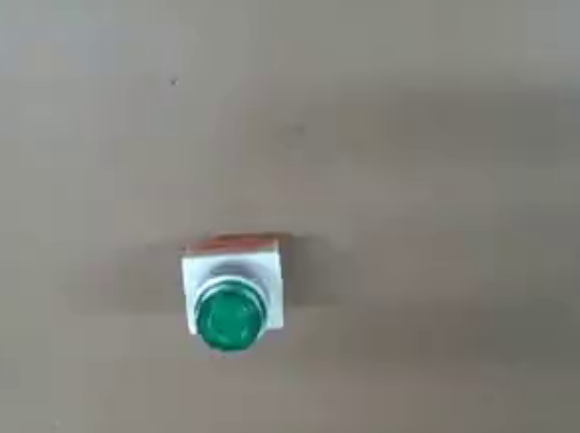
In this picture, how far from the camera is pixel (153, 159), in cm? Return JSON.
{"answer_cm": 31.9}
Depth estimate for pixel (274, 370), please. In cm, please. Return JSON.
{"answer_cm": 33.6}
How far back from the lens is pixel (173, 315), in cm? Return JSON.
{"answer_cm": 33.1}
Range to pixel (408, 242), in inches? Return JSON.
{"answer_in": 12.9}
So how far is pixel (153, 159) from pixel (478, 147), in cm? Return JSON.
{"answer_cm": 13.4}
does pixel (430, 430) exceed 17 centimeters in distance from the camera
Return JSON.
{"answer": true}
